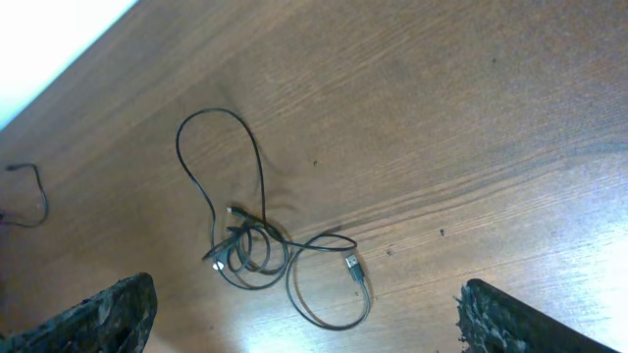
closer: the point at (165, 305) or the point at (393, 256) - the point at (393, 256)
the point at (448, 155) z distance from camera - 12.9 inches
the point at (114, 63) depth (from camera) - 18.9 inches
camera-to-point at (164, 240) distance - 19.1 inches
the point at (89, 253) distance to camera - 21.8 inches
